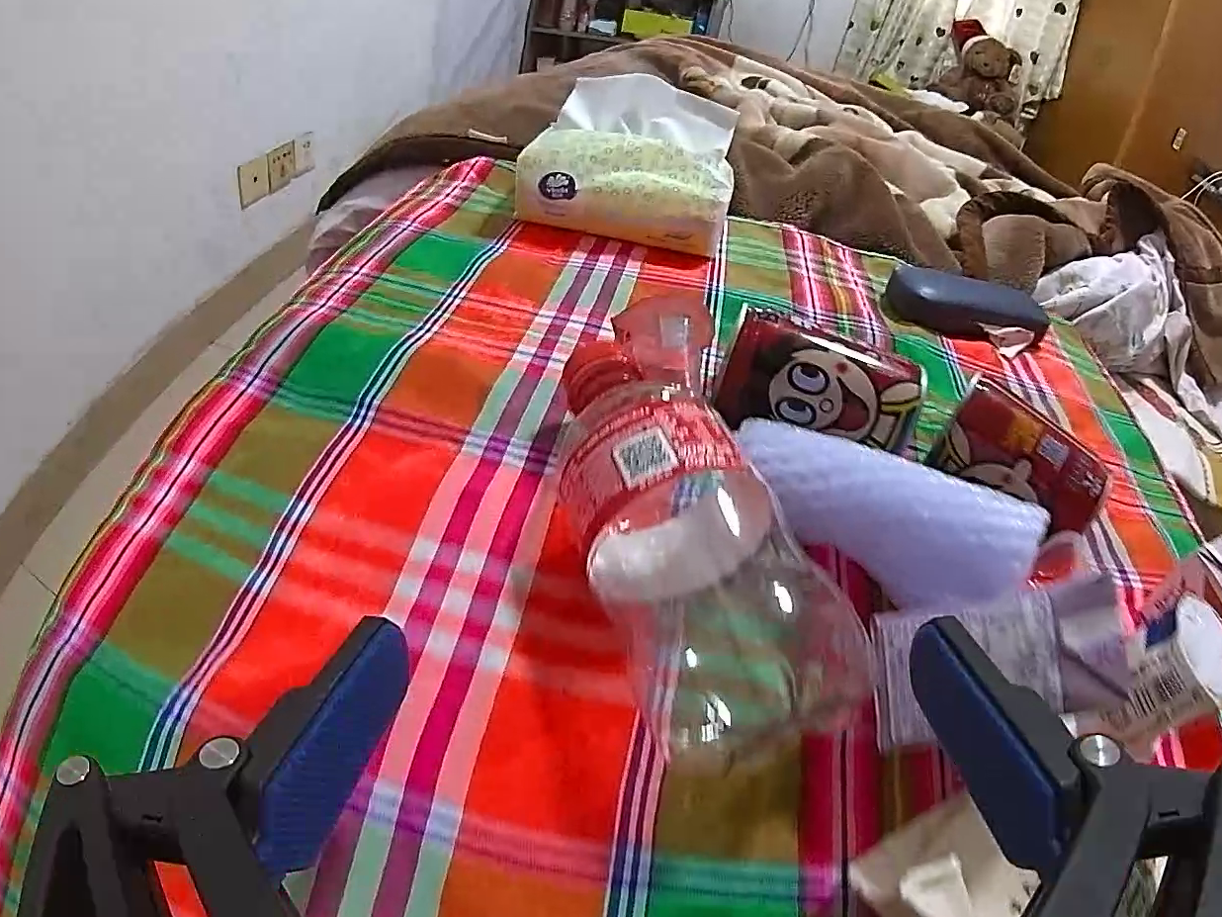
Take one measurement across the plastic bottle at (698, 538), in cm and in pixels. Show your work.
Physical span ≈ 5.1 cm
Edge pixels: (591, 582), (777, 507)
Span in pixels = √((777 − 591)² + (582 − 507)²) = 201 px
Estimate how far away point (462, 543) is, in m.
0.193
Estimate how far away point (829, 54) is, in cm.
209.1
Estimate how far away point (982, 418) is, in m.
0.241
